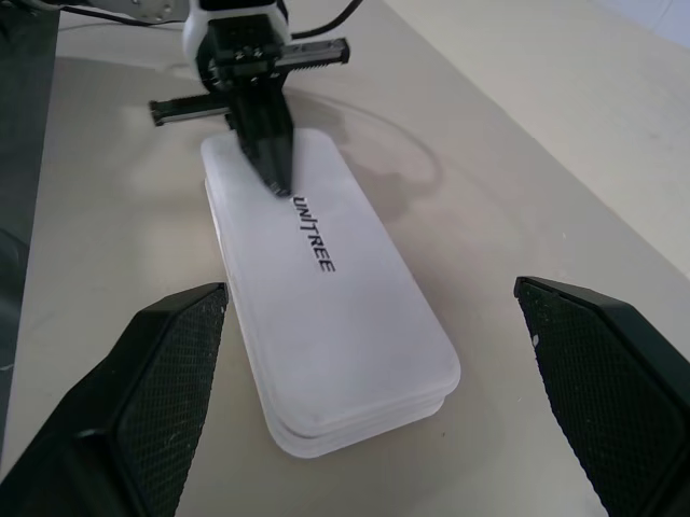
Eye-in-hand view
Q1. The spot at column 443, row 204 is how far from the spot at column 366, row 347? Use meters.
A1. That's roughly 0.132 m.

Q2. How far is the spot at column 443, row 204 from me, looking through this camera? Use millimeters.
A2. It's 266 mm away.

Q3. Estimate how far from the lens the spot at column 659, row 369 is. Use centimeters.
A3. Approximately 6.1 cm.

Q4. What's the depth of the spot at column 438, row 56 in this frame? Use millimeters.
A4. 404 mm, roughly.

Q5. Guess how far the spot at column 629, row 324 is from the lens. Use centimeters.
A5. Somewhere near 6.9 cm.

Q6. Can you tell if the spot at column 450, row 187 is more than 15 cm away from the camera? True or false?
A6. True.

